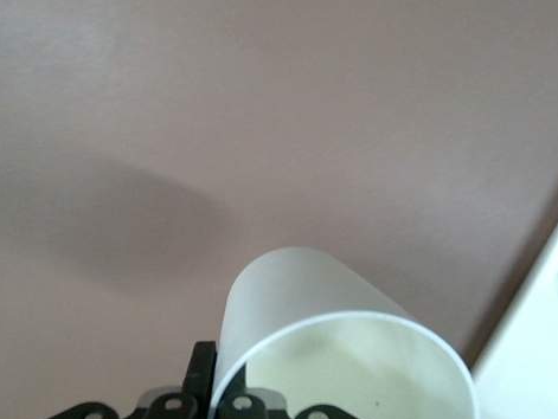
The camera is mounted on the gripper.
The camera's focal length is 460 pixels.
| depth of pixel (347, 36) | 283 millimetres |
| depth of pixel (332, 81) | 286 millimetres |
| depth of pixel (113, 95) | 274 millimetres |
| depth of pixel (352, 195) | 298 millimetres |
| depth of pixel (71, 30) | 266 millimetres |
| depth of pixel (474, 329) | 320 millimetres |
